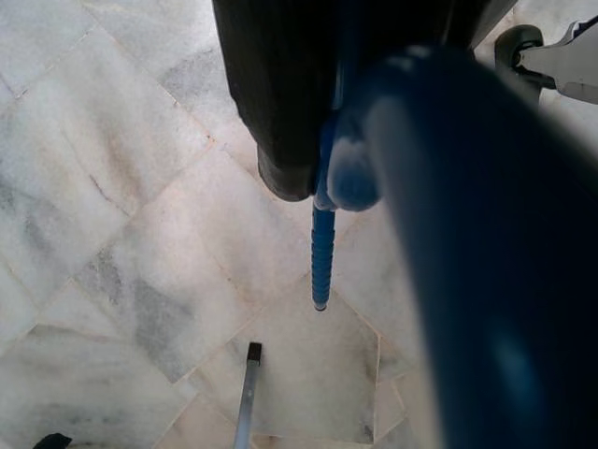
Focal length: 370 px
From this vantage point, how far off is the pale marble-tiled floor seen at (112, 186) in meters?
Roughly 0.631 m.
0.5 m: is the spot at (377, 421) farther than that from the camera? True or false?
True.
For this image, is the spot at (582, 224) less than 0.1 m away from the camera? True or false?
True.
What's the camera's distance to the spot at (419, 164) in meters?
Roughly 0.076 m.
